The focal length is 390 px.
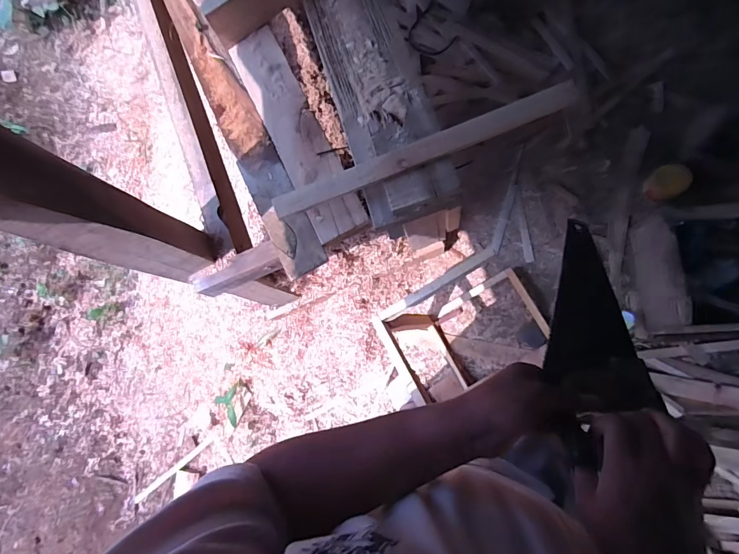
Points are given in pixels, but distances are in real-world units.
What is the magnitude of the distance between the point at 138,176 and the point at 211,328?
1.132 m

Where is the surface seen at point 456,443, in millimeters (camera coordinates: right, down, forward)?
(85, 162, 380)

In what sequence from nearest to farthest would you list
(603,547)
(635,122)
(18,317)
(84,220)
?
(603,547) → (84,220) → (635,122) → (18,317)

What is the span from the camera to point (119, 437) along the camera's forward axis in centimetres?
181.7

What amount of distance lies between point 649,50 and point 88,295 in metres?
2.633

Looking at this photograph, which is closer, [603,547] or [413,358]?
[603,547]

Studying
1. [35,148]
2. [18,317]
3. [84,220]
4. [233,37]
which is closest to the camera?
[35,148]

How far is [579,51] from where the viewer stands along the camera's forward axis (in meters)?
1.270

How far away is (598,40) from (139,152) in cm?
215.8

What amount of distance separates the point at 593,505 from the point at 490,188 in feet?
3.678

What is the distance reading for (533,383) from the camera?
0.396m

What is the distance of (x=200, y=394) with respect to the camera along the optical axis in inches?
69.85

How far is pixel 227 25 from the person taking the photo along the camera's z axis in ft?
2.343

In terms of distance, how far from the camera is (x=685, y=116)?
1191 millimetres

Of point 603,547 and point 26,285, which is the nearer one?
point 603,547

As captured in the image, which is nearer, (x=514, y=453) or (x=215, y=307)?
(x=514, y=453)

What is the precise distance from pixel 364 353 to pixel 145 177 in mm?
1588

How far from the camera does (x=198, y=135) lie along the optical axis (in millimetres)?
780

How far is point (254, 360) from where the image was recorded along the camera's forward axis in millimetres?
1537

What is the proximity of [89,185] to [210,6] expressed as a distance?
42.5 cm

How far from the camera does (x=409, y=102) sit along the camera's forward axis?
0.670 meters

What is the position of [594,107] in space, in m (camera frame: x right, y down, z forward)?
(0.743, -0.561, 1.293)

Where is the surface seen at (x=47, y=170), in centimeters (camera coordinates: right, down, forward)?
(-33.3, -11.0, 40.5)
